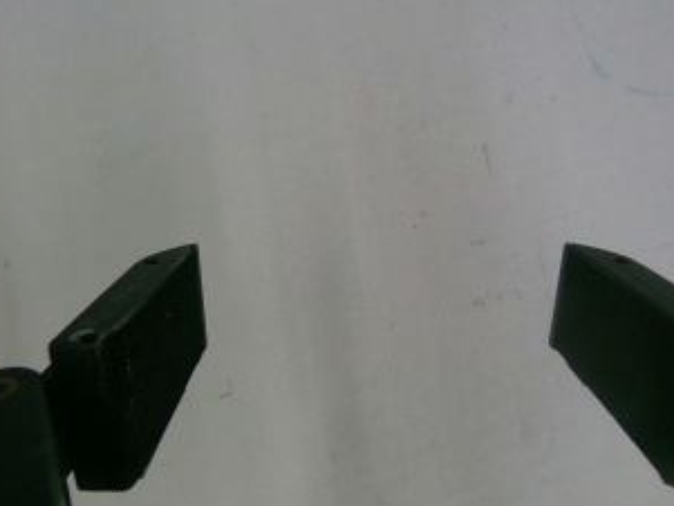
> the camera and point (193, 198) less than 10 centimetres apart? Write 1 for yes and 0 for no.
0
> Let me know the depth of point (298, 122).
Approximately 22.2 centimetres
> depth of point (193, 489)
Approximately 20.5 centimetres
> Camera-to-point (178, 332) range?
Approximately 9.0 centimetres
